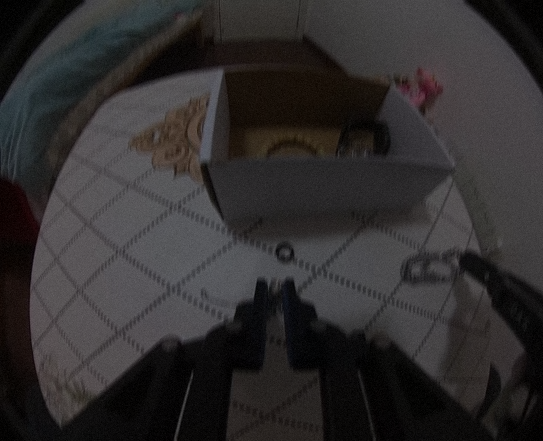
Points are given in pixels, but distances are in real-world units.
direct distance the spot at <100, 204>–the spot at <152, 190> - 7 cm
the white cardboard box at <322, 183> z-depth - 12 cm
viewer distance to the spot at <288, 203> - 14 cm
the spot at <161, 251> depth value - 15 cm
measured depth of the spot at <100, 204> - 16 cm
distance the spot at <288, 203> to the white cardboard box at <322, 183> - 3 cm
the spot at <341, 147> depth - 18 cm
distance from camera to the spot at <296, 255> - 15 cm
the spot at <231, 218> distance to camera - 15 cm
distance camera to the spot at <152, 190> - 17 cm
